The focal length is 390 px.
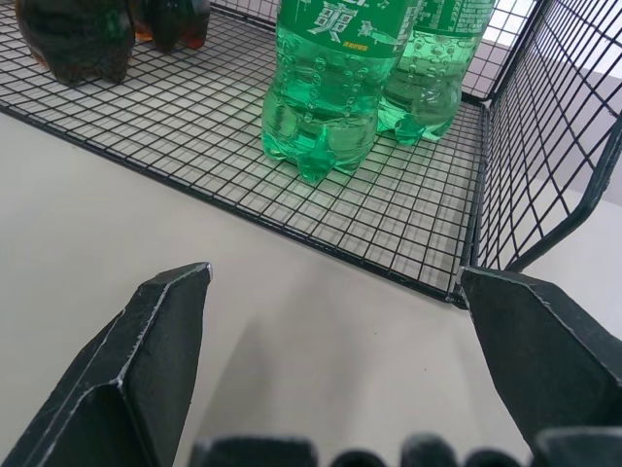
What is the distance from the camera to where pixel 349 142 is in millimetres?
204

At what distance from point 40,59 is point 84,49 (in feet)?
0.093

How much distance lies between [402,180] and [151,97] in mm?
166

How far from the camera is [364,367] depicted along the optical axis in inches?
5.18

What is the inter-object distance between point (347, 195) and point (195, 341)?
5.53 inches

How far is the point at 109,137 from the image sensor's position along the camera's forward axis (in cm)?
19.8

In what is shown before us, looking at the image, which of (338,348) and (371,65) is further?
(371,65)

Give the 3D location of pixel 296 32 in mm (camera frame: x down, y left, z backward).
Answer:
(-87, 5, -167)

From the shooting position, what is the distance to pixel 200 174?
0.636ft

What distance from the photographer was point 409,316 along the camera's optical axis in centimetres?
15.3

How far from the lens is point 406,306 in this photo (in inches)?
6.16

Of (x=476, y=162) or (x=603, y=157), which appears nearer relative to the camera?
(x=603, y=157)

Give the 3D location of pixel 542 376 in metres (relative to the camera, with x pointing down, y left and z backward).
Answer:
(0.027, -0.044, -0.071)

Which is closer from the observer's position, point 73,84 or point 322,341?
point 322,341

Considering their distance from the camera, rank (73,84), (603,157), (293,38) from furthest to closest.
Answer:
(73,84) > (293,38) > (603,157)

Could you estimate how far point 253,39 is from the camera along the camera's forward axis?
0.354m

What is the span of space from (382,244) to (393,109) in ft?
0.374

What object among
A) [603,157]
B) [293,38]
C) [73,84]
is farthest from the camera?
[73,84]

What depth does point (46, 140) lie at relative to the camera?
0.613 ft

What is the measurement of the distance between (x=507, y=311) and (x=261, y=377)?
0.076 metres

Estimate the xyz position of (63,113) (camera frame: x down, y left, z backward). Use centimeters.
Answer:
(-6.5, 13.3, -20.6)

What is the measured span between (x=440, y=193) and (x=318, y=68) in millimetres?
109

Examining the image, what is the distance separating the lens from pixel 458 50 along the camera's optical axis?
0.233m
